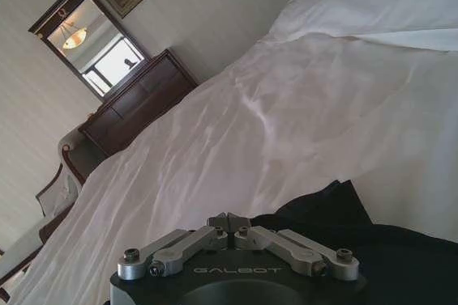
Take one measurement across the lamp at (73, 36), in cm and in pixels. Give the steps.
Physical span: about 23.0 cm
Endpoints: (73, 23), (73, 48)
Apparent span = 48 - 23 = 25 px
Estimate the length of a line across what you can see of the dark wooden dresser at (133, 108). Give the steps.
Physical span: about 111.4 cm
Endpoints: (95, 144), (181, 66)
Apparent span = sqrt((181 - 95)^2 + (144 - 66)^2) = 116 px
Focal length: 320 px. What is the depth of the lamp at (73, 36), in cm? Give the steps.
Depth = focal length * physical span / apparent span = 320 * 23.0 / 25 = 294.4 cm
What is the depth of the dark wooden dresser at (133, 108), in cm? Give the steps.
Depth = focal length * physical span / apparent span = 320 * 111.4 / 116 = 307.3 cm
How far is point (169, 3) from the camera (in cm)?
311.6
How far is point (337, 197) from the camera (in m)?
0.302
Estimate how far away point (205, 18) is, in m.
3.179
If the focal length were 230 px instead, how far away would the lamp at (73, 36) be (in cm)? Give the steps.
Depth = focal length * physical span / apparent span = 230 * 23.0 / 25 = 211.6 cm
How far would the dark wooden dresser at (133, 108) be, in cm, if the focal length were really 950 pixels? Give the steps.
Depth = focal length * physical span / apparent span = 950 * 111.4 / 116 = 912.3 cm
